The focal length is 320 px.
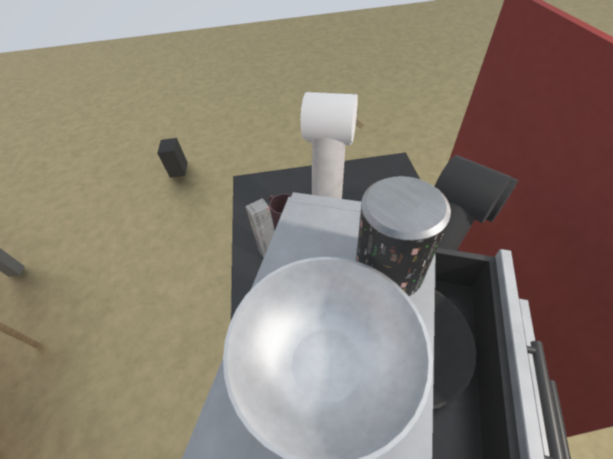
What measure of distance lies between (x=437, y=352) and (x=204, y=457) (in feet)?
0.91

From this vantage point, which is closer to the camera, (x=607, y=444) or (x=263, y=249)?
(x=263, y=249)

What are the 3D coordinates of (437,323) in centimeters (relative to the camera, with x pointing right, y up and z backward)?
(16.7, -12.0, -41.2)

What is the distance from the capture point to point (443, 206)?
0.883ft

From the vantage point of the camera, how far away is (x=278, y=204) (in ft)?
3.15

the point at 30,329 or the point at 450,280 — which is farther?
the point at 30,329

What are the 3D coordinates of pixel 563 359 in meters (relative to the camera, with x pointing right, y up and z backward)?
(0.643, -0.327, -0.809)

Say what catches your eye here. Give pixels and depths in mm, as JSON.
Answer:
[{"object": "can", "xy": [401, 229], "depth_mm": 257}, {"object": "bowl", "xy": [328, 361], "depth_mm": 298}, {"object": "box", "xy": [260, 224], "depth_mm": 796}]

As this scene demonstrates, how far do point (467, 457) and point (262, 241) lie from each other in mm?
617

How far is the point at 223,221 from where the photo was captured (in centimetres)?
199.4

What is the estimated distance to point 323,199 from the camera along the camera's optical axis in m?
0.44

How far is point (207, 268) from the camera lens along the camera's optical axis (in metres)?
1.78

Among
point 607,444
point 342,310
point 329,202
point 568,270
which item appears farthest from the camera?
point 607,444

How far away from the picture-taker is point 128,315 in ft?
5.34

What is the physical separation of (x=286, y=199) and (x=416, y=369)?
73.8cm

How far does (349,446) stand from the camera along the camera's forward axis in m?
0.23

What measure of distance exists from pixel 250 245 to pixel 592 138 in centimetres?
82.4

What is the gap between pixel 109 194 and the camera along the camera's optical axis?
87.37 inches
